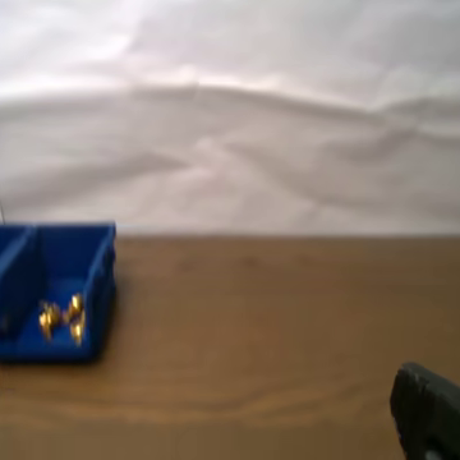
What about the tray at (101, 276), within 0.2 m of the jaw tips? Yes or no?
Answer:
No.
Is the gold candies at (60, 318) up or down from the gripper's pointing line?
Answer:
down
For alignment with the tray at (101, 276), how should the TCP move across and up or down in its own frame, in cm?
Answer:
left: 10, down: 16
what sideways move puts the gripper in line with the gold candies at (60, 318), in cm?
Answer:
left: 15
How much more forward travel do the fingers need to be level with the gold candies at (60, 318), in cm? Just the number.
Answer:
28
